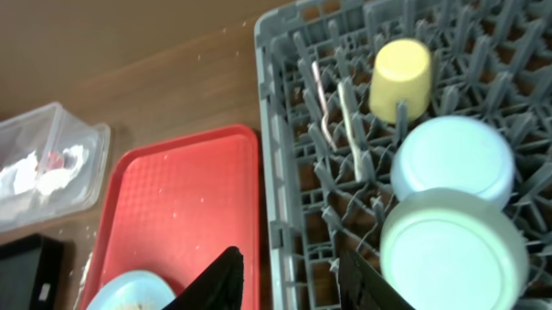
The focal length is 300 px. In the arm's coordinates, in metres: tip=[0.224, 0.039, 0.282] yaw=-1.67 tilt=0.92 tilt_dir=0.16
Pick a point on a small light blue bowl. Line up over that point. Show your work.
Small light blue bowl: pixel (137, 288)
Spot straight below the gripper: (367, 286)
Gap right in the image ≈ -0.334 m
Gap up in the image ≈ -0.005 m
Image right, in the arm's axes = (cos(yaw), sin(yaw)) = (cos(-1.67), sin(-1.67)) = (-0.099, -0.995)
Image up, in the arm's axes = (-sin(yaw), cos(yaw)) = (0.995, -0.099)
Move = gap right × image right + gap up × image up = -0.334 × (-0.099, -0.995) + (-0.005) × (0.995, -0.099) = (0.028, 0.333) m
Target = tip + move = (0.224, 0.039) + (0.028, 0.333) = (0.252, 0.372) m
Length of the move = √(0.028² + 0.333²) = 0.334 m
Lined up before the move (within 0.02 m)? 0.334 ≥ 0.02, so no
